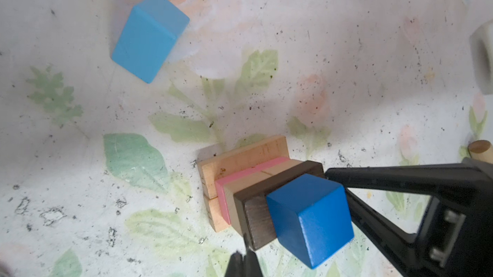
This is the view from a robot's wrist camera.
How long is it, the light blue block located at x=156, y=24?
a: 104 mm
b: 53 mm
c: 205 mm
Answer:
b
